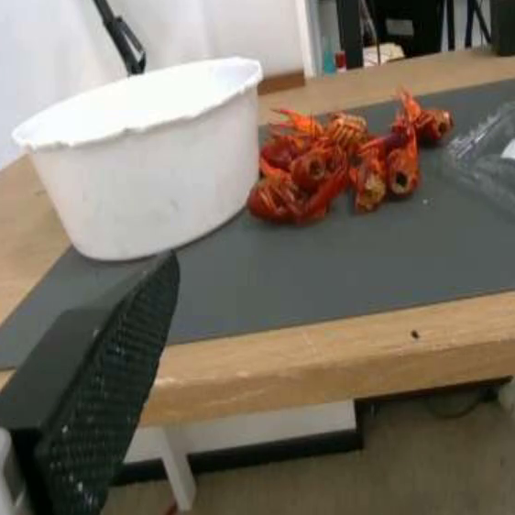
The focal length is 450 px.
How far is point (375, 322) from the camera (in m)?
0.271
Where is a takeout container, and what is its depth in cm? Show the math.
Pixel: (146, 158)
Endpoints: (48, 192), (257, 131)
Apparent span = √((257 - 48)² + (192 - 131)²) = 218 px
True span ≈ 17.9 cm
Distance from the camera = focal length · true span / apparent span = 450 · 17.9 / 218 = 36.9 cm
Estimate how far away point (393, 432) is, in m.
1.189
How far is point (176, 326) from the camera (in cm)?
29.9
